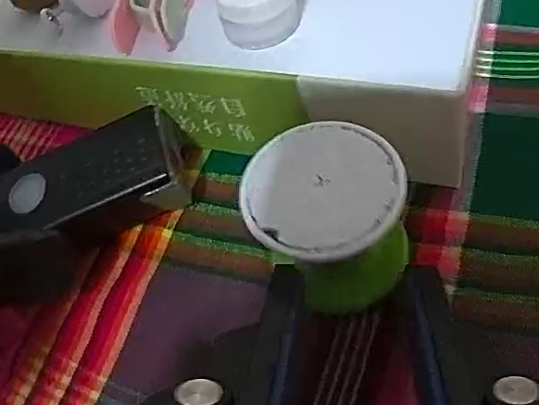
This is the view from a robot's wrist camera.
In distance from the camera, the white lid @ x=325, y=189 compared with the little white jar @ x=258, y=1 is closer.
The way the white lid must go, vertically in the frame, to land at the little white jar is up.
